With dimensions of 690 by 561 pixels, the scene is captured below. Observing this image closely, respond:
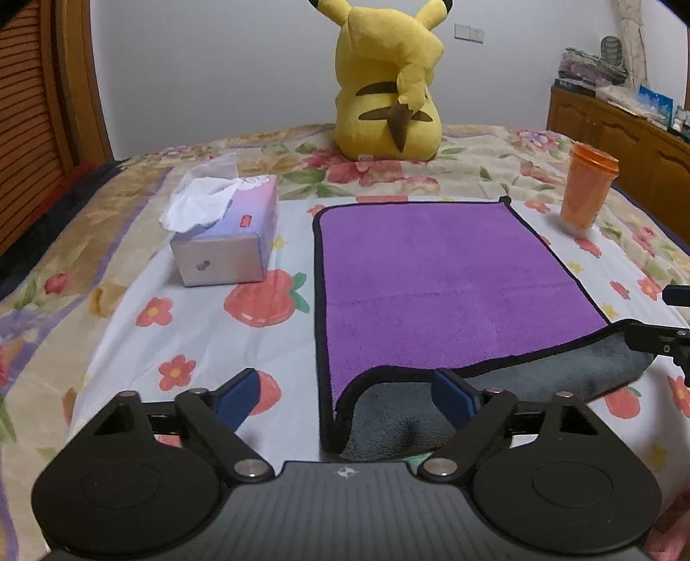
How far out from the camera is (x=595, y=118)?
42.25 inches

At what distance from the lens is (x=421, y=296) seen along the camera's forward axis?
0.935 ft

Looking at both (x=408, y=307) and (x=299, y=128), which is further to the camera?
(x=299, y=128)

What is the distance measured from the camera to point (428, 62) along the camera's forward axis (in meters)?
0.476

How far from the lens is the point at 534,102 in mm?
1392

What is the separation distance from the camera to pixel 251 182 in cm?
34.9

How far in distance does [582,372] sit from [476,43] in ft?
5.802

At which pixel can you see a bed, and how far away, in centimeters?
[130,328], 25.0 centimeters

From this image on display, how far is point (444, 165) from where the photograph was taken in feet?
2.015

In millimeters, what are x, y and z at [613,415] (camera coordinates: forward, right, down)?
(181, 216, 95)

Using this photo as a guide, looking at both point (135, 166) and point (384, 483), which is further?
point (135, 166)

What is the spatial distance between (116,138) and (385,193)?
1712 millimetres

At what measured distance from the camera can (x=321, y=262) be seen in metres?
0.323

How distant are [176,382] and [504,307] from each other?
0.945 feet

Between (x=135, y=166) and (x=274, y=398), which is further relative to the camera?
(x=135, y=166)

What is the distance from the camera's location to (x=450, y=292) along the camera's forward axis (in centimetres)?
28.9

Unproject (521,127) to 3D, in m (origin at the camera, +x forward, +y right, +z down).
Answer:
(1.509, 1.029, -1.021)

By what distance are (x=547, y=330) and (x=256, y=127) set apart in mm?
1604
